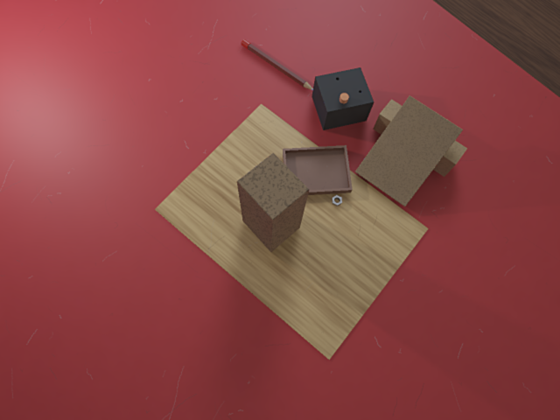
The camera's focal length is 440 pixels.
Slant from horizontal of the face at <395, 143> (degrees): 29°
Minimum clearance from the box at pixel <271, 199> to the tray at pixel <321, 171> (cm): 1.7 centimetres
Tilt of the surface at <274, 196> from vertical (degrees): 90°
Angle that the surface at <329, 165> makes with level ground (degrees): 0°
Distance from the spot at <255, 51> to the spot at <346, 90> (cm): 17.1 centimetres
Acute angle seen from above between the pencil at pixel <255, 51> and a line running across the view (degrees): 38°
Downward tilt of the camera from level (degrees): 70°
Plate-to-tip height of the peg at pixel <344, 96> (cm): 0.8 centimetres
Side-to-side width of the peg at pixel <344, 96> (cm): 1.2 centimetres
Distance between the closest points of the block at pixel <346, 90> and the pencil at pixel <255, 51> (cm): 0.7 centimetres
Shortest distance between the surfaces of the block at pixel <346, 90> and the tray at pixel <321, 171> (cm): 3.4 centimetres
